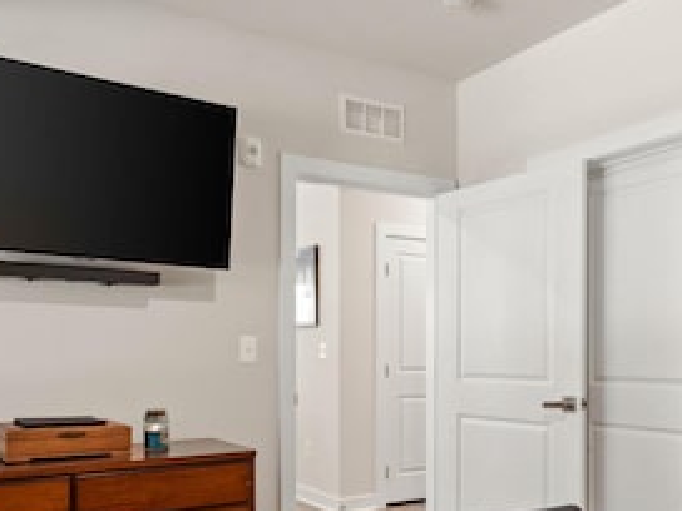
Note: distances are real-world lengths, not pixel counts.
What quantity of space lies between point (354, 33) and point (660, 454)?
7.73 feet

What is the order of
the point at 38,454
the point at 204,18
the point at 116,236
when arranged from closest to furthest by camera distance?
the point at 38,454, the point at 116,236, the point at 204,18

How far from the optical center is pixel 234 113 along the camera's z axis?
3.14m

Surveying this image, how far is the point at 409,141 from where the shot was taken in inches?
158

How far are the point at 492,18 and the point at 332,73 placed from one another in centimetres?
80

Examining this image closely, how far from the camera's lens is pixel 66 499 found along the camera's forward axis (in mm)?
2299

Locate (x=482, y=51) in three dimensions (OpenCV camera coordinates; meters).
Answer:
(0.70, -0.99, 3.81)

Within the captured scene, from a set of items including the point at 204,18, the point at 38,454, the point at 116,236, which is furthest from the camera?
the point at 204,18

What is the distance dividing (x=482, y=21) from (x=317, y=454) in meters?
3.10

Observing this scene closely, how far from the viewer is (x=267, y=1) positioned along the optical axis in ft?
10.7

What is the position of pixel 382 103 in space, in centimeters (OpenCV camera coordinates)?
(21, -76, 392)

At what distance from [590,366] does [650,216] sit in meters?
0.72

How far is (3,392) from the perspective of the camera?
2.72 meters

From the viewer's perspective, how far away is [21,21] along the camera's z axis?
298 cm

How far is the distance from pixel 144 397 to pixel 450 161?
2.13 metres

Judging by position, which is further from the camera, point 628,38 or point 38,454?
point 628,38

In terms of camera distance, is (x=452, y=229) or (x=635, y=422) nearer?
(x=635, y=422)

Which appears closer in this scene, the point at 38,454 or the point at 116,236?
the point at 38,454

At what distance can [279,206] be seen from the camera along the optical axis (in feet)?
11.4

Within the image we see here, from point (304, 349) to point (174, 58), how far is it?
8.84 feet

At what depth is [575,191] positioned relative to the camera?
3.29 m

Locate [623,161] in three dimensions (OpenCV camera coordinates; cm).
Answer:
(128, -41, 342)

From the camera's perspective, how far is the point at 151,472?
2481mm
